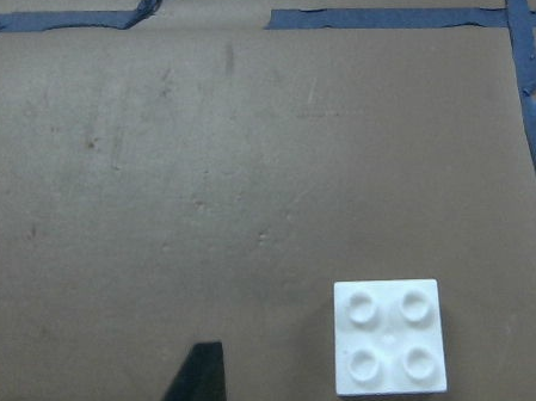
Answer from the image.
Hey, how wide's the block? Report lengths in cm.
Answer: 3.1 centimeters
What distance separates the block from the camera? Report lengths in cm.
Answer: 16.0 centimeters
